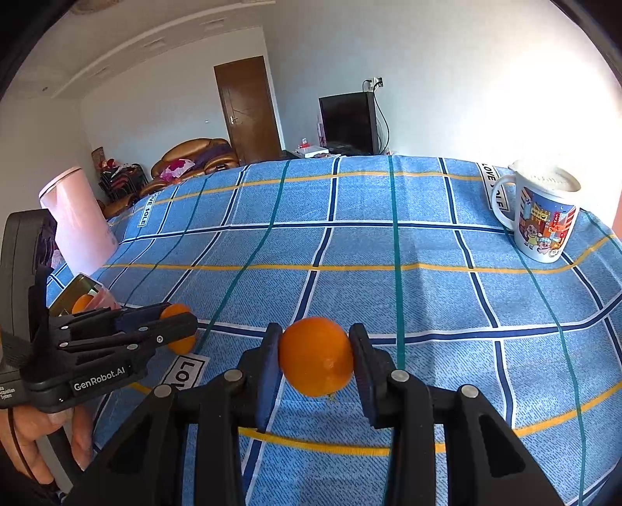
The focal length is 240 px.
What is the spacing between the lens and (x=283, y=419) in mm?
124

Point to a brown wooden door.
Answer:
[249,109]

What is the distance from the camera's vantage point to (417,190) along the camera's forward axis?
0.909ft

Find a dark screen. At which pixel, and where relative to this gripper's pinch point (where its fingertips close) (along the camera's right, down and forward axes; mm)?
(348,123), offset (246, -1078, 1351)

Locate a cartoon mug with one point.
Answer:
(542, 216)

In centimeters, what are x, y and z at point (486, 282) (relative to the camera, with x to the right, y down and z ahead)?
(16.0, 1.3, 17.9)

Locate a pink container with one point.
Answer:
(78, 218)

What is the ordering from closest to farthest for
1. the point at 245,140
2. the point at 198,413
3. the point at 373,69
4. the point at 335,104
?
the point at 198,413
the point at 373,69
the point at 335,104
the point at 245,140

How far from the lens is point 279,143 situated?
4.039 metres

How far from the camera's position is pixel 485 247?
21.6 centimetres

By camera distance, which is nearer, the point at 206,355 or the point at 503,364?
the point at 503,364

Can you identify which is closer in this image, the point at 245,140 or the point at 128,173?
the point at 128,173

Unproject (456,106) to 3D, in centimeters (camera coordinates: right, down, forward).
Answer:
(68.7, -77.6, 79.6)

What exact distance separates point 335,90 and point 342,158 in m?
2.005

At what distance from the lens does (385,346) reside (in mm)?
152

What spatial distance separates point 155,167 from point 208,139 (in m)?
0.977

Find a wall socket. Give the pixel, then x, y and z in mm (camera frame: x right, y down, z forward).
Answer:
[376, 82], at (418, -1243, 1202)

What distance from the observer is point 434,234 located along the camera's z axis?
248mm

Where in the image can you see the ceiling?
(136, 43)

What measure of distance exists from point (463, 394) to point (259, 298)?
18.3 centimetres

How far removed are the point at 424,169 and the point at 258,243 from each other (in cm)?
24.3

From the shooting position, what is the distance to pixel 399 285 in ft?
0.638

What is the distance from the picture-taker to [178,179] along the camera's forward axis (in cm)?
268.1
